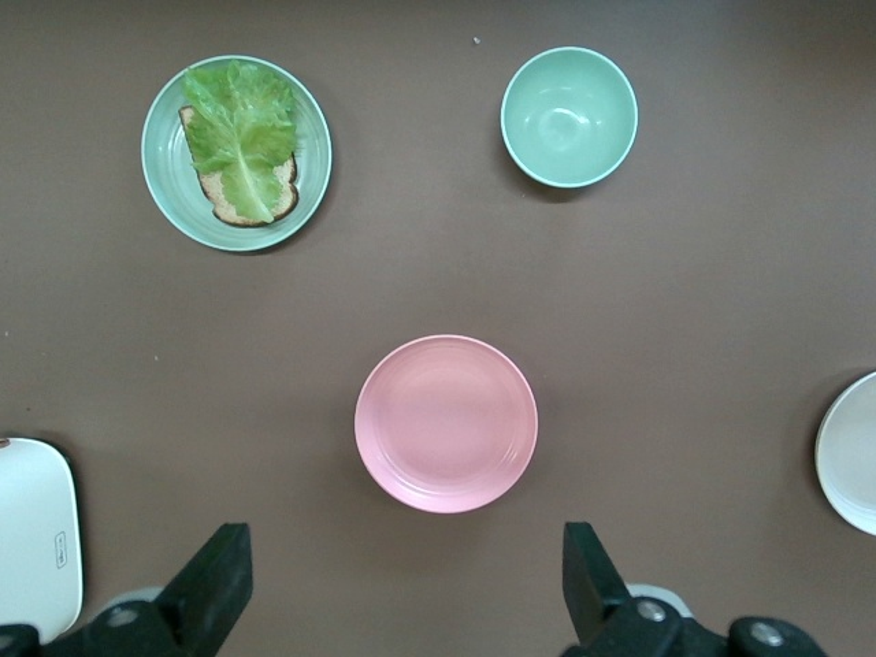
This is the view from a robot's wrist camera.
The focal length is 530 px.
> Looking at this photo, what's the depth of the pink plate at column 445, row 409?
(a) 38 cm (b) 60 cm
b
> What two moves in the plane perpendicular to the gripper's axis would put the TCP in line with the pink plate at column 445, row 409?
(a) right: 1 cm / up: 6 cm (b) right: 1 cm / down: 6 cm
b
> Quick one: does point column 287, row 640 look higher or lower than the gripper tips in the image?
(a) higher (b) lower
b
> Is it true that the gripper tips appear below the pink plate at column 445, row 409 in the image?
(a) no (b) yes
b
